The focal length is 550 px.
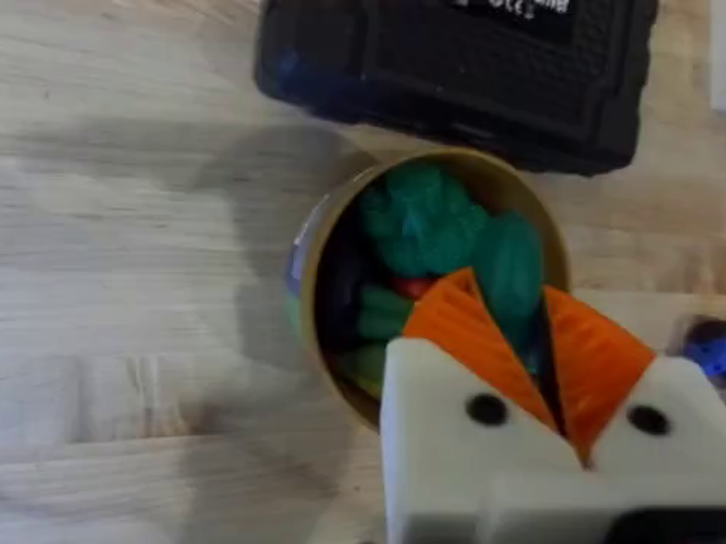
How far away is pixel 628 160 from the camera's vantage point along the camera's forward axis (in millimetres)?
335

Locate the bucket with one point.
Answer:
(422, 287)

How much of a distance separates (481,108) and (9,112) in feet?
0.78

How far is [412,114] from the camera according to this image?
1.000 feet

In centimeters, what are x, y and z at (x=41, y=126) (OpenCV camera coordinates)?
(-16.0, -7.3, 27.9)

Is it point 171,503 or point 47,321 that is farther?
point 171,503

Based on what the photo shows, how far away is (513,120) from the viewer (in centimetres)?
30.1

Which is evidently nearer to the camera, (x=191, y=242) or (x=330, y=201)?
(x=330, y=201)

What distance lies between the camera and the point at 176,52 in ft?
0.98

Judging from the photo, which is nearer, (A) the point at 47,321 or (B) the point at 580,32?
(A) the point at 47,321

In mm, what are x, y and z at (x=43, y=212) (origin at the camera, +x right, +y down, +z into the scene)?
(-161, -30, 281)

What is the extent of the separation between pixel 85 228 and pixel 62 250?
15 mm

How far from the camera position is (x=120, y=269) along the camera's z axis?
11.59 inches

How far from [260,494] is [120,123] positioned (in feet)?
0.73

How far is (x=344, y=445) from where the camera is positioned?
343 millimetres

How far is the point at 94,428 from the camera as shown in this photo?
0.29m

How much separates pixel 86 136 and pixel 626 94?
0.30m

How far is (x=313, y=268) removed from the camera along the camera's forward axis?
0.23 meters
